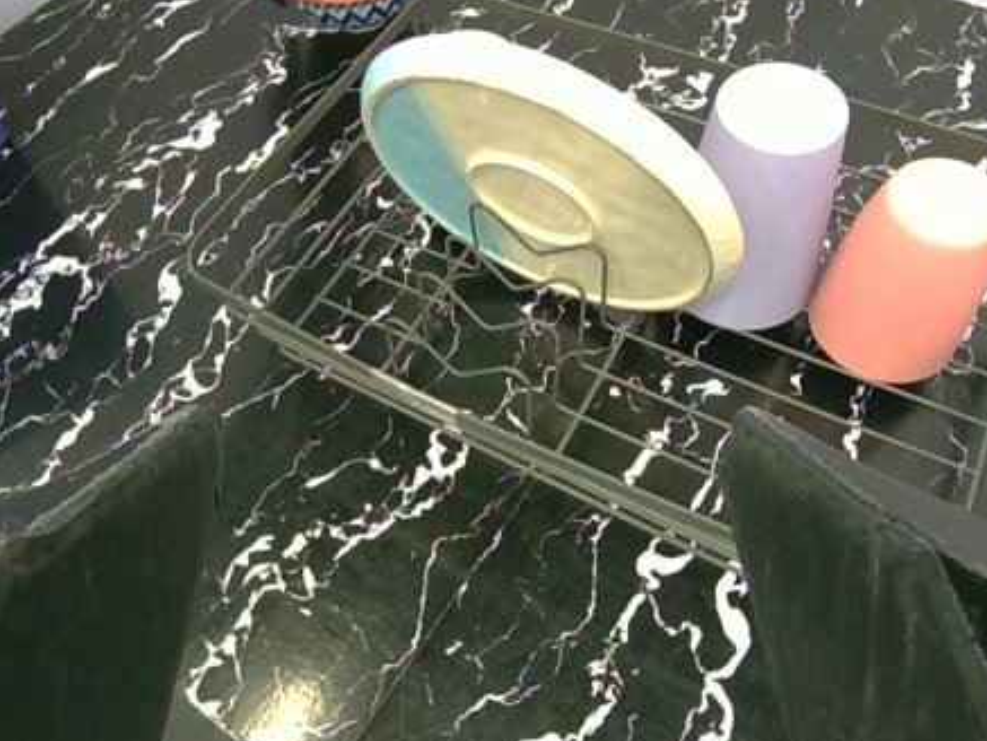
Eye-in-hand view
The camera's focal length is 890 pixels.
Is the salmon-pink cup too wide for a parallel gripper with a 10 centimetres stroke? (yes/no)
no
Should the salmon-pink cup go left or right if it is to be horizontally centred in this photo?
left
